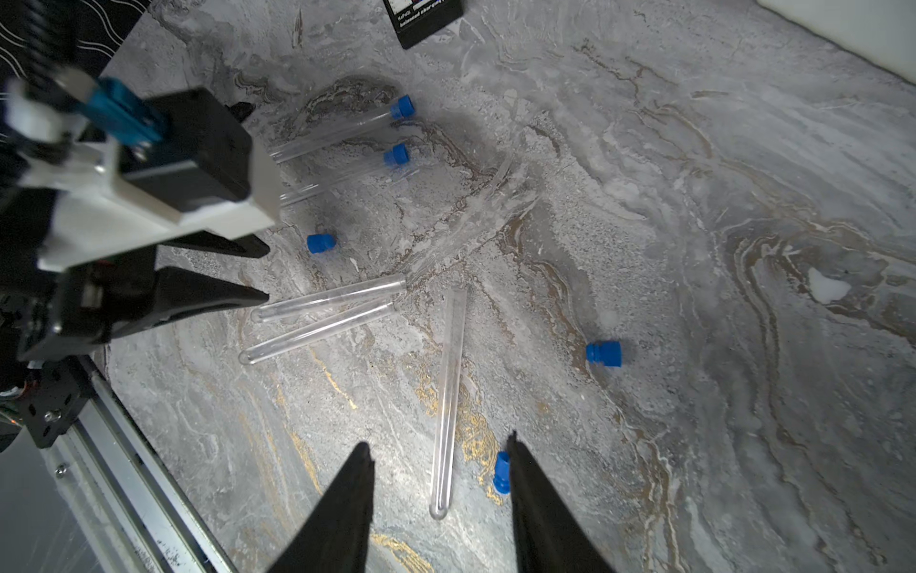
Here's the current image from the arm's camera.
[request] The bare tube @ 389,285 right of the gripper? Reply YES or NO.
[reply] NO
[request] What's the approach distance from the fingertips to the bare tube @ 389,285 in mm? Roughly is fine.
[reply] 179 mm
[request] The blue stopper @ 602,353: still ahead of the fingertips after they advance 65 mm in the direction they face? Reply YES or NO.
[reply] YES
[request] Camera view: the blue stopper @ 602,353 left or right of the gripper?
[reply] Right
